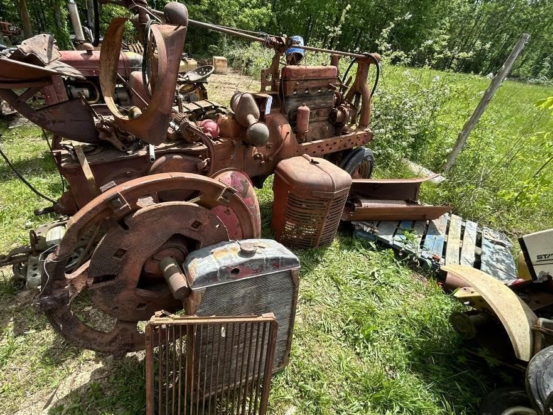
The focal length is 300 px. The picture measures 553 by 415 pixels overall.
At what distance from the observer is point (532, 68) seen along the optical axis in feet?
108

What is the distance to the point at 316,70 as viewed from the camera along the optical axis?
3.98 metres

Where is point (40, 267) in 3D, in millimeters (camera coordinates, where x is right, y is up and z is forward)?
(-2101, -529, 2571)

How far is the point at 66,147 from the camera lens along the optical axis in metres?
2.53

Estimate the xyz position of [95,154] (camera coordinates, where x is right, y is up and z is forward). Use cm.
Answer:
(-163, 48, 260)

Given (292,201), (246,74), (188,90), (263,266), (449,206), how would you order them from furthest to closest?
(246,74), (188,90), (449,206), (292,201), (263,266)

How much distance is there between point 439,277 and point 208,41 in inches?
722

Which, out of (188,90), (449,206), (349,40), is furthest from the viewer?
(349,40)

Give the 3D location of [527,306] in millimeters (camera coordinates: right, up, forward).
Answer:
(1987, -786, 2518)

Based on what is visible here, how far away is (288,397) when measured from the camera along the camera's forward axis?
230cm

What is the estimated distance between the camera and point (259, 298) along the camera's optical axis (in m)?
1.94

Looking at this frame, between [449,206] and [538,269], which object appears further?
[449,206]

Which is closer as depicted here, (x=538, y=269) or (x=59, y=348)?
(x=59, y=348)

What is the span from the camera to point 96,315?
9.01 ft

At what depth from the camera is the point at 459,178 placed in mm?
5399

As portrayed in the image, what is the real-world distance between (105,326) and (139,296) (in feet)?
3.69

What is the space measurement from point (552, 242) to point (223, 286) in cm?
302

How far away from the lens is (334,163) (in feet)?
16.4

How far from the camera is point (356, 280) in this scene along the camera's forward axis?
3.46 meters

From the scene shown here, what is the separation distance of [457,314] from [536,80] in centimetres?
1249

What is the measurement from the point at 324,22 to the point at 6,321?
2490cm

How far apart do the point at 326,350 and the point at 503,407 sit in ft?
4.16
